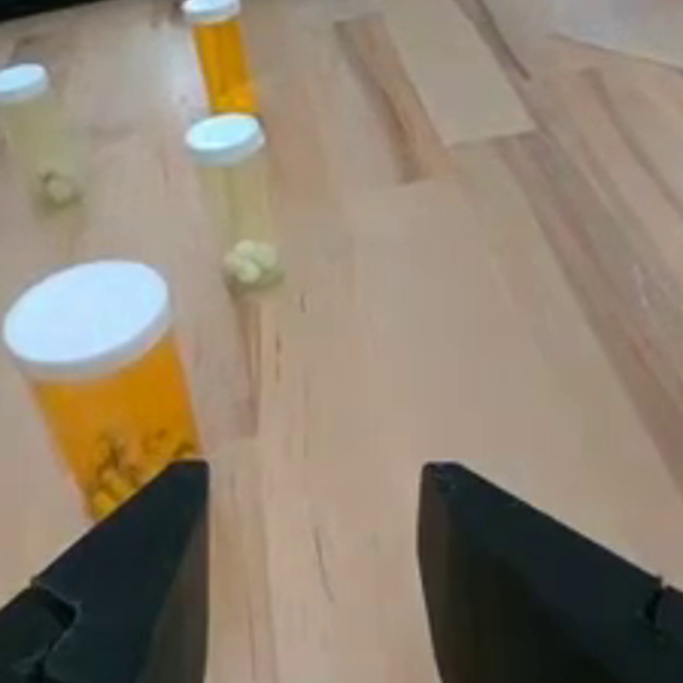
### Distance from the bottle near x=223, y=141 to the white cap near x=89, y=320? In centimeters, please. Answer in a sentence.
Measured in 3D, the distance from the white cap near x=89, y=320 to the bottle near x=223, y=141 is 11 centimeters.

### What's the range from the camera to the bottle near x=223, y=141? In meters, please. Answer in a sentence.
The estimated depth of the bottle near x=223, y=141 from the camera is 0.34 meters.

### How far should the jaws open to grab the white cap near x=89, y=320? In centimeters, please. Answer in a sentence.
From the image, the width of the white cap near x=89, y=320 is estimated at 4 centimeters.

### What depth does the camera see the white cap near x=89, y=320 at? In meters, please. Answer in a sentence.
The camera is separated from the white cap near x=89, y=320 by 0.26 meters.

